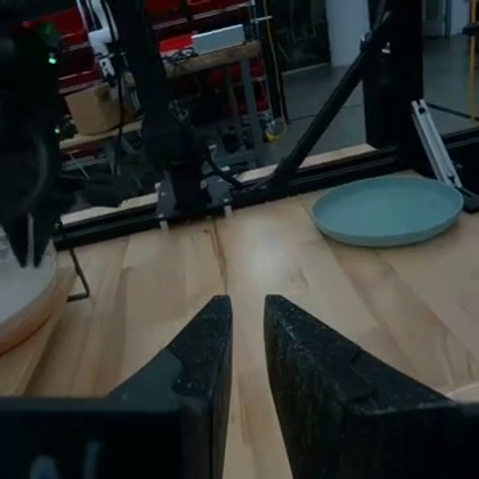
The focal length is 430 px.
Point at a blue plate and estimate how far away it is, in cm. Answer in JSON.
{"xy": [385, 212], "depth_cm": 58.8}
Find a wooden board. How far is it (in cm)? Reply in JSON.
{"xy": [470, 306], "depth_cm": 39.3}
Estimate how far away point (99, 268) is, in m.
0.632
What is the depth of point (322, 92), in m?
4.280
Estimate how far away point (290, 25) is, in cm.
482.1
